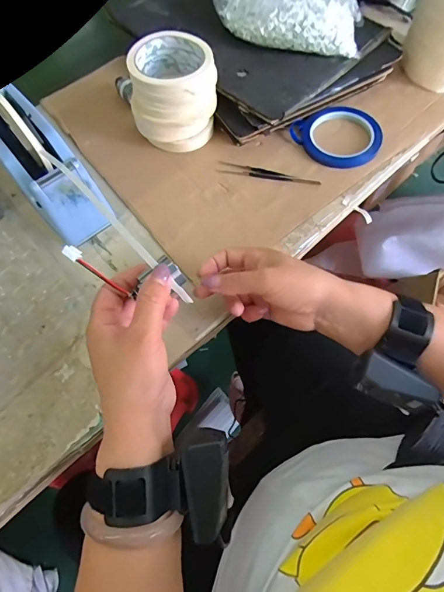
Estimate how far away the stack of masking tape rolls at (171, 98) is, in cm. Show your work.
Edge pixels: (172, 30), (172, 151)
True span across the line of sight ≈ 15.6 cm
Apparent span = 151 - 30 = 121 px
Focal length ≈ 360 px
Distance from the camera = focal length * true span / apparent span = 360 * 15.6 / 121 = 46.4 cm
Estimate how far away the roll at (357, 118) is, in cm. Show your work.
Edge pixels: (289, 133), (383, 133)
True span across the line of sight ≈ 12.4 cm
Apparent span = 383 - 289 = 94 px
Distance from the camera = focal length * true span / apparent span = 360 * 12.4 / 94 = 47.5 cm
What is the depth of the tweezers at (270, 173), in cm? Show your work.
Edge pixels: (223, 165), (320, 182)
True span across the line of sight ≈ 12.6 cm
Apparent span = sqrt((320 - 223)^2 + (182 - 165)^2) = 98 px
Distance from the camera = focal length * true span / apparent span = 360 * 12.6 / 98 = 46.3 cm
